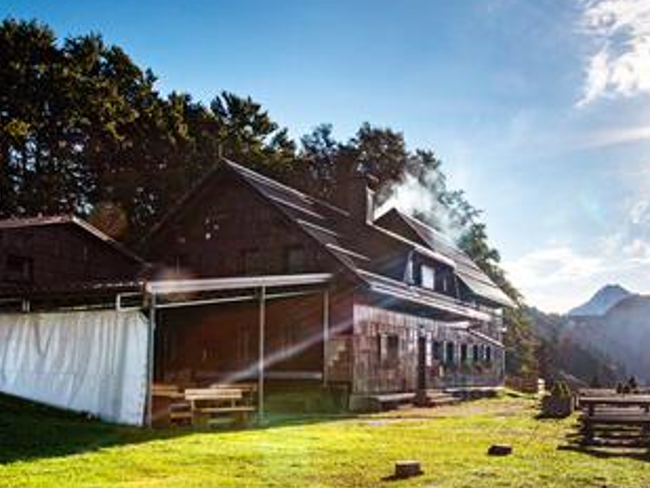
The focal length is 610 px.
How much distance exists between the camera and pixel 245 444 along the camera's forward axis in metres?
13.4

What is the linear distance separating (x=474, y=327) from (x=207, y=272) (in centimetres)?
1460

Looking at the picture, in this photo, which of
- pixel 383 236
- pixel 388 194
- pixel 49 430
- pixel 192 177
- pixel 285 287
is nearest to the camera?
pixel 49 430

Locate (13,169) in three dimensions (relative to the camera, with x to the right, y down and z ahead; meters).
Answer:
(-19.27, -4.41, 44.94)

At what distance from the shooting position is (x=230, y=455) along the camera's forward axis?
39.7 feet

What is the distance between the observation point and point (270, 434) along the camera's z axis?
1521 centimetres

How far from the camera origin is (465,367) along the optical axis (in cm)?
3065

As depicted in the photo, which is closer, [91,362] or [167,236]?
[91,362]

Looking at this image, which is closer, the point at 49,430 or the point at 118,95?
the point at 49,430

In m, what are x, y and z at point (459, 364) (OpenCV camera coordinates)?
(6.87, 6.14, 29.89)

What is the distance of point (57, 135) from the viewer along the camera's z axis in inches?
1836

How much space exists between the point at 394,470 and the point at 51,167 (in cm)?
4130

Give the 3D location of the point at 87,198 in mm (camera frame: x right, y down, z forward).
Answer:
(-15682, -2762, 46874)

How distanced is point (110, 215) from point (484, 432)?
36937 millimetres

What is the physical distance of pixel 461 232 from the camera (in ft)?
186

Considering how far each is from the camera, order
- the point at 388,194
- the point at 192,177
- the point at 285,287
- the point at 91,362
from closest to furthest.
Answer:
the point at 91,362
the point at 285,287
the point at 192,177
the point at 388,194

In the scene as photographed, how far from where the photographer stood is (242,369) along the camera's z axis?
23.2m

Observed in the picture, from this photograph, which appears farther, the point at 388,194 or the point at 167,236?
the point at 388,194

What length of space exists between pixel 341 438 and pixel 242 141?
38.1m

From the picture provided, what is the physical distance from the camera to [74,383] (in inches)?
708

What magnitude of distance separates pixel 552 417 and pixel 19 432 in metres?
16.0

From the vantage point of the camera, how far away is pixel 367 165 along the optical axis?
2166 inches

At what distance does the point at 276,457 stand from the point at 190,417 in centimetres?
594
